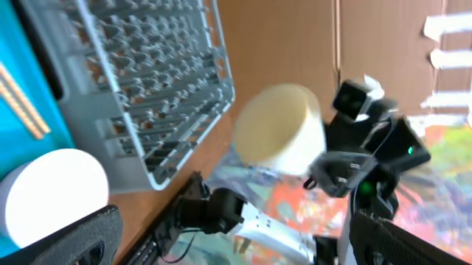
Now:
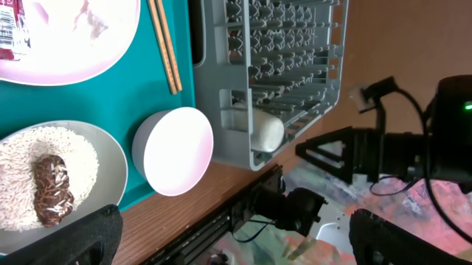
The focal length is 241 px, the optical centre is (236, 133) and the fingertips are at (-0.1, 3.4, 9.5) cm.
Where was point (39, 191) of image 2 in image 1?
out of view
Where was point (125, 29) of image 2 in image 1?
out of view
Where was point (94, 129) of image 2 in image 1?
out of view
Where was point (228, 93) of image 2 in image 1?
[107, 122]
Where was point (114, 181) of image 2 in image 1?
out of view
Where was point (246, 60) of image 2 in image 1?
[112, 86]
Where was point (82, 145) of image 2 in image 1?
out of view
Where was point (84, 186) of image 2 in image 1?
out of view
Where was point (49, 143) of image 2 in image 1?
out of view
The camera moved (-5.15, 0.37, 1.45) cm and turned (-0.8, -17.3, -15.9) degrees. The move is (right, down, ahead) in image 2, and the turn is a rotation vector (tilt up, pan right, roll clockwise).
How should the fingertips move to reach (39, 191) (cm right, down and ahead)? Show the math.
In image 1: out of view, so can't triangulate
Estimated depth ≈ 21.2 cm
Right of the camera ≈ -17.6 cm
Down from the camera ≈ 5.2 cm
Offset = (right, down, depth) - fingertips = (-17.6, 5.2, 21.2) - (-0.1, 3.4, 9.5) = (-17.5, 1.8, 11.7) cm
If I closed now, would that point be between the fingertips? no
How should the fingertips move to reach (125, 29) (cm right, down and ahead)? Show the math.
In image 1: out of view, so can't triangulate
Estimated depth ≈ 25.3 cm
Right of the camera ≈ -11.9 cm
Down from the camera ≈ -11.1 cm
Offset = (right, down, depth) - fingertips = (-11.9, -11.1, 25.3) - (-0.1, 3.4, 9.5) = (-11.8, -14.5, 15.8) cm
If I closed now, would that point be between the fingertips? no
